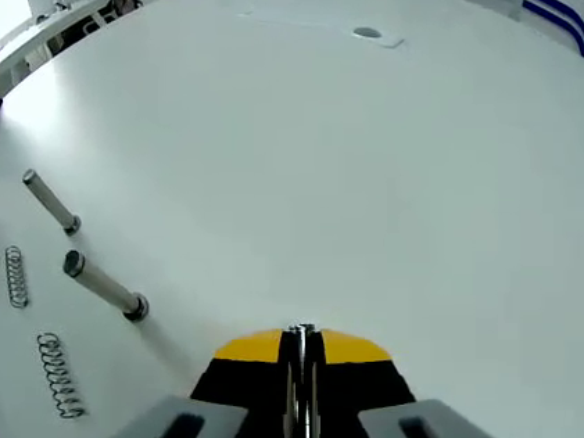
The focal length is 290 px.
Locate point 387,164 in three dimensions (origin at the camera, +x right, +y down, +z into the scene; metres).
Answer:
(0.067, -0.038, 0.194)

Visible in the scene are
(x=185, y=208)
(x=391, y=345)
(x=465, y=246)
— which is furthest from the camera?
(x=185, y=208)

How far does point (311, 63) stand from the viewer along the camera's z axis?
28.3 cm

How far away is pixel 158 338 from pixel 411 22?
0.529 metres

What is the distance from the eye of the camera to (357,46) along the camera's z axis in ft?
1.012

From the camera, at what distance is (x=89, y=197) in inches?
7.55

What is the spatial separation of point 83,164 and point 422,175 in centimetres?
28.3

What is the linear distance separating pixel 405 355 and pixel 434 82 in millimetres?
268

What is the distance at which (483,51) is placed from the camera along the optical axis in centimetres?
32.2

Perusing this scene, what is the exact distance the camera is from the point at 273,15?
391mm

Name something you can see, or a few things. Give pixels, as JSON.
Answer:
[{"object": "thin metal pin", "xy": [298, 386]}]

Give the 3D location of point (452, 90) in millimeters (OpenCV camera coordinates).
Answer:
(168, -131, 250)

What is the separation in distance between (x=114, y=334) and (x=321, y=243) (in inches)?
5.18

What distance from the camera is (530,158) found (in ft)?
0.633

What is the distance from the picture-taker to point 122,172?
20.4 centimetres

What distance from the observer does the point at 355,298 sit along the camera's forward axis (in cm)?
14.4

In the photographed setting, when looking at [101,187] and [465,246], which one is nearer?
[465,246]

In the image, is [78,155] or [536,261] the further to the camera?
[78,155]
